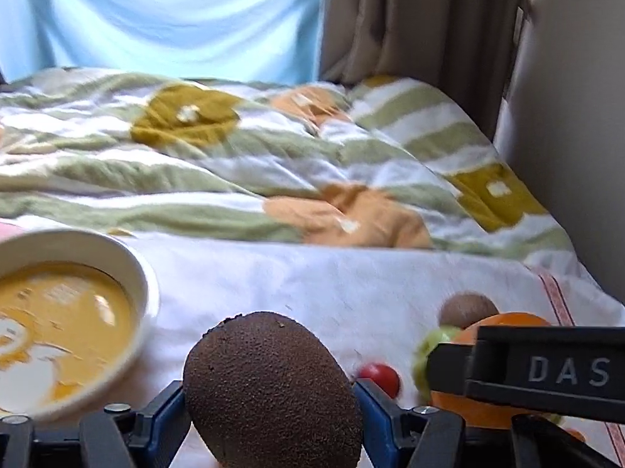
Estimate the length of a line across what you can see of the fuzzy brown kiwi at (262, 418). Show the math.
True span ≈ 4.4 cm
Edges: (212, 453), (340, 367)
Span in the image = √((340 − 212)² + (453 − 367)²) = 154 px
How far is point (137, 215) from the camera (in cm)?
77.1
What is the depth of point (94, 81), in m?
1.118
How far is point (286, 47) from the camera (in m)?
1.427
